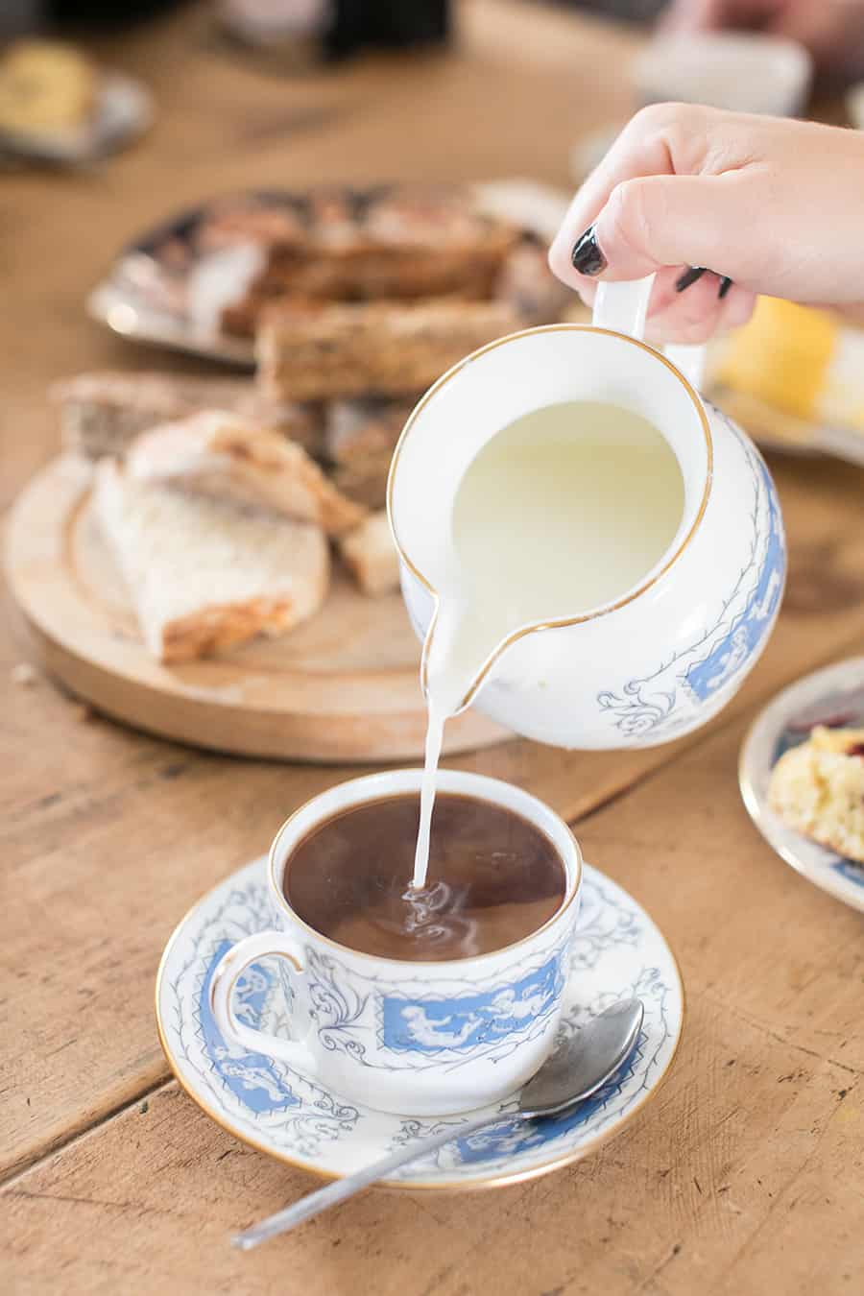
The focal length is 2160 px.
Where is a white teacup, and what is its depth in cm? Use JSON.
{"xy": [401, 998], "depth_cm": 55.2}
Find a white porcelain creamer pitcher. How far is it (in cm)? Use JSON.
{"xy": [672, 602], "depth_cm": 57.1}
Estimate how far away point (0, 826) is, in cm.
70.9
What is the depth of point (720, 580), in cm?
57.8
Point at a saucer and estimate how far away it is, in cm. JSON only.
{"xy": [373, 1133], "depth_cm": 56.4}
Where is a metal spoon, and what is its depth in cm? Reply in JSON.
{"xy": [534, 1104], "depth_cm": 57.0}
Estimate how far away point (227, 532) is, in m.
0.837
